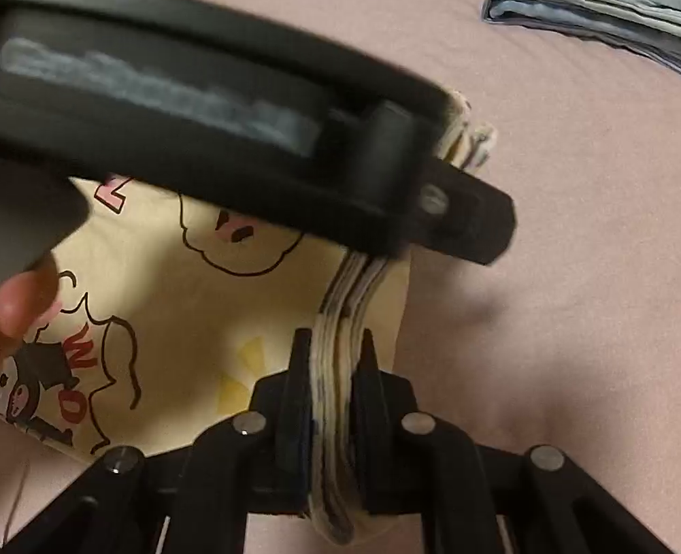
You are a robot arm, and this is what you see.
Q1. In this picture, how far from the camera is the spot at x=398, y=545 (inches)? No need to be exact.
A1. roughly 5 inches

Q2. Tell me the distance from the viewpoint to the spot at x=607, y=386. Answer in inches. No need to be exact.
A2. roughly 6 inches

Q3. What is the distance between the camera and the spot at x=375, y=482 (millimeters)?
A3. roughly 72 millimeters

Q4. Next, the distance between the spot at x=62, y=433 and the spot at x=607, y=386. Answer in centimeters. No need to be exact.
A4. roughly 27 centimeters

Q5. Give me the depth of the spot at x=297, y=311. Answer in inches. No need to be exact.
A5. roughly 7 inches

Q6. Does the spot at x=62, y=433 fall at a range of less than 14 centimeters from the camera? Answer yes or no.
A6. no

